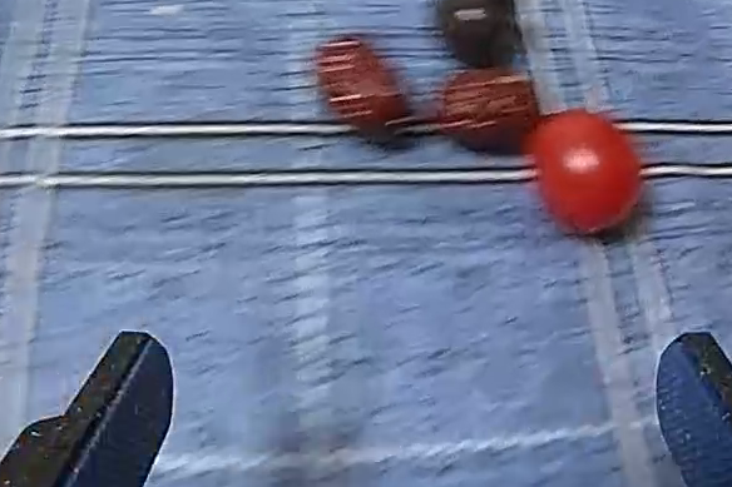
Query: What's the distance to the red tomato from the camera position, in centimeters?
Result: 18.7
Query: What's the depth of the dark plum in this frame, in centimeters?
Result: 21.9
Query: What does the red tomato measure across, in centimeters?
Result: 2.7
